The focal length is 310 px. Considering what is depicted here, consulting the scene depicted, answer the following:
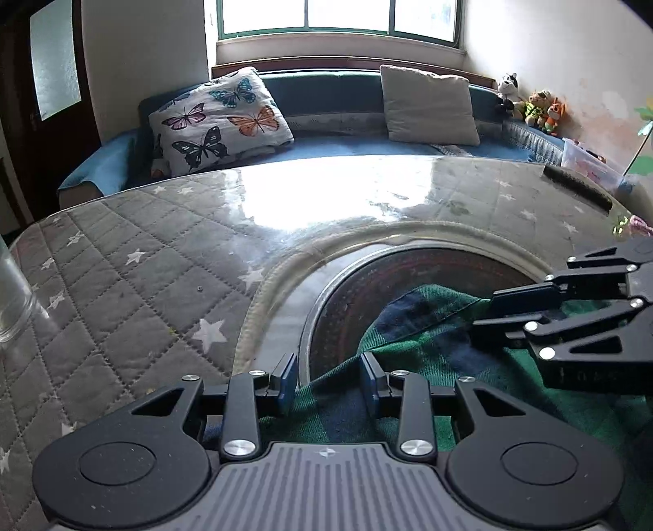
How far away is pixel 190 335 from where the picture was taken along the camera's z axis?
19.1 centimetres

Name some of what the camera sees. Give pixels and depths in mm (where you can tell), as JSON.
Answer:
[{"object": "butterfly pillow", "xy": [220, 119], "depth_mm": 1152}, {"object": "clear glass mug", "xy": [12, 294]}, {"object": "table", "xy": [135, 266], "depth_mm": 244}, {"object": "round dark inset", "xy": [359, 290], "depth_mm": 232}]

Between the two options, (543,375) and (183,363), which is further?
(183,363)

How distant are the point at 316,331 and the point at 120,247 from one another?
0.23 m

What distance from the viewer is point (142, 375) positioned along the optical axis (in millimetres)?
166

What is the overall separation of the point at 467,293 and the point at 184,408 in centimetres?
22.4

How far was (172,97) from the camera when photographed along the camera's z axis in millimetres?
1225

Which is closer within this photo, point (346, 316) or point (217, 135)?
point (346, 316)

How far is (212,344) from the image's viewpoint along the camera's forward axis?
0.19 metres

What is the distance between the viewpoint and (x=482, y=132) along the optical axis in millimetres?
1602

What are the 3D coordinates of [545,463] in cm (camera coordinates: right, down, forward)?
(4.6, 3.8, 4.5)

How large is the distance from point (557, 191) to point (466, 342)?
0.43 meters

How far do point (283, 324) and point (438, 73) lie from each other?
242.8 centimetres

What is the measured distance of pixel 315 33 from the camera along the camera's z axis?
1641mm

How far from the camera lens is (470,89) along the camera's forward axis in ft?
4.76

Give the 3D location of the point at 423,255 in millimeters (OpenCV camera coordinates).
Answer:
(84, -29, 264)

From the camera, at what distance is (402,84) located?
1356 millimetres

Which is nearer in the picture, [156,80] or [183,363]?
[183,363]
